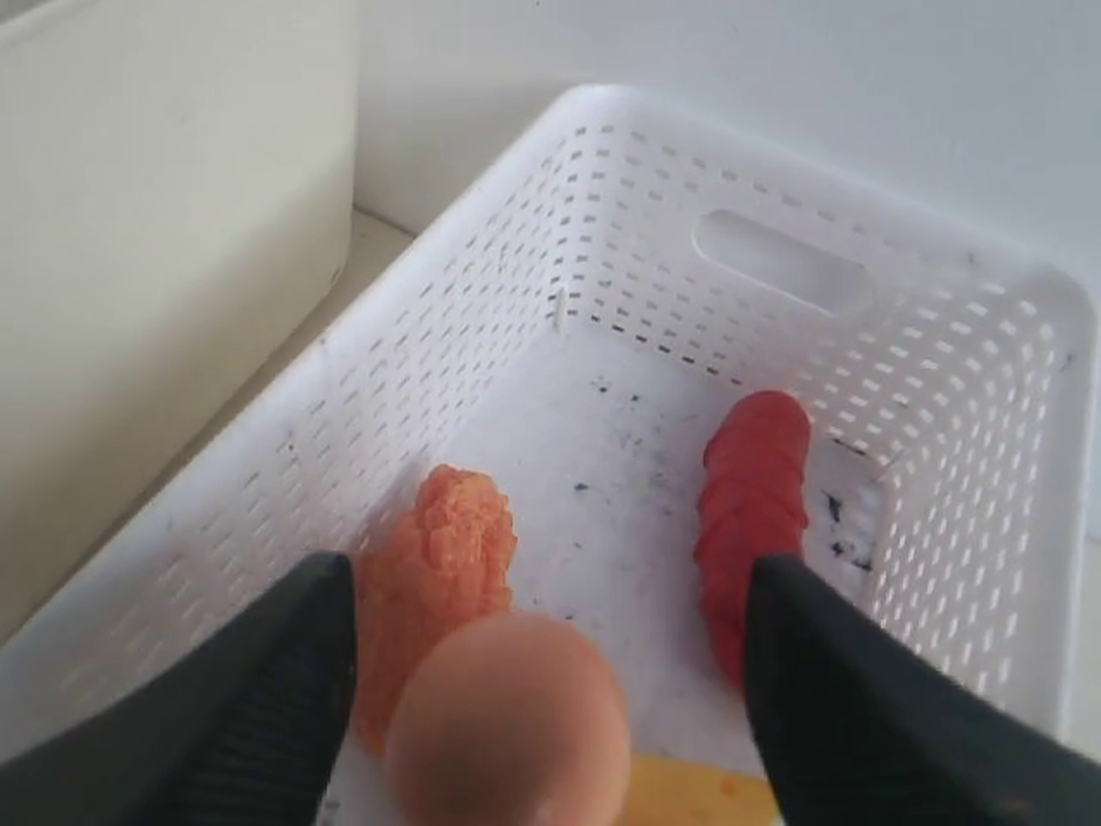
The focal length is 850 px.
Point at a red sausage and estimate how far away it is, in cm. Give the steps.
Location: (752, 499)
Edges: (700, 534), (801, 541)
Span in the image = √((801 − 700)² + (541 − 534)²) = 101 px
Physical span ≈ 2.7 cm
Distance = focal length × physical span / span in the image = 850 × 2.7 / 101 = 22.7 cm
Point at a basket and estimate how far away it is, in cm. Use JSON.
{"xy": [809, 277], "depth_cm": 24.6}
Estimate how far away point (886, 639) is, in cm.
9.2
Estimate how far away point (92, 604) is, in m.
0.13
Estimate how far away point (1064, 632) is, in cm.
14.8
